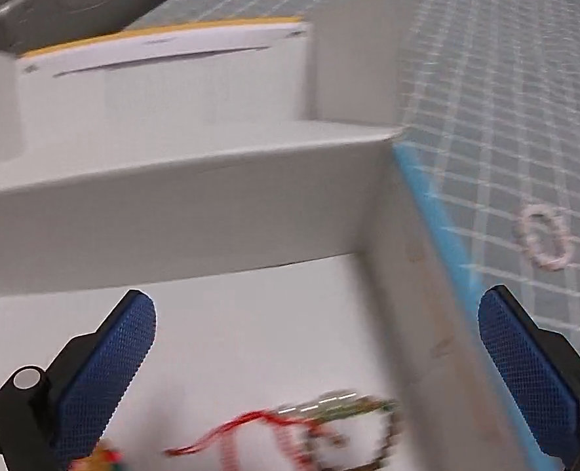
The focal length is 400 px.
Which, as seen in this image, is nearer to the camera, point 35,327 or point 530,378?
point 530,378

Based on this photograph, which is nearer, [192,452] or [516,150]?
[192,452]

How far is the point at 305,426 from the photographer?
242 millimetres

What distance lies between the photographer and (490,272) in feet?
1.032

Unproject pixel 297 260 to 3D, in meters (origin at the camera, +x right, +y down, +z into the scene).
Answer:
(0.006, 0.019, 0.311)

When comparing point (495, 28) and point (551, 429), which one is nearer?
point (551, 429)

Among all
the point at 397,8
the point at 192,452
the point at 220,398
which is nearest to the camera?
the point at 397,8

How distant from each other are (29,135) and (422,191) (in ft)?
1.373

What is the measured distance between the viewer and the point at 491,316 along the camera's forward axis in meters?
0.099

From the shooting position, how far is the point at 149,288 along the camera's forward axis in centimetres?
29.7

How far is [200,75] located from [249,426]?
1.127ft

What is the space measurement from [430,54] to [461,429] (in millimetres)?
566

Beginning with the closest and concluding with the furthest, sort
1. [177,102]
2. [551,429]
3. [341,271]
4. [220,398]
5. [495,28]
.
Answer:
[551,429] → [220,398] → [341,271] → [177,102] → [495,28]

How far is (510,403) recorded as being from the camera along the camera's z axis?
0.143 metres

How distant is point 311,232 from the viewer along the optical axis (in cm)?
28.5

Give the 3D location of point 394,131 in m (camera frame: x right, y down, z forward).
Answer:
(0.062, -0.060, 0.226)

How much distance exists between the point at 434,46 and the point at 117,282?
596 mm

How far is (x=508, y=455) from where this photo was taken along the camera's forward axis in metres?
0.145

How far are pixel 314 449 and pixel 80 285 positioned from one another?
8.22 inches

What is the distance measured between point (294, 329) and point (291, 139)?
136mm

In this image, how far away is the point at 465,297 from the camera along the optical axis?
0.569 ft

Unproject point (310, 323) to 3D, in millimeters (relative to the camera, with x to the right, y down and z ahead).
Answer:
(14, 63, 286)

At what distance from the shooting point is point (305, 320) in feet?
0.942
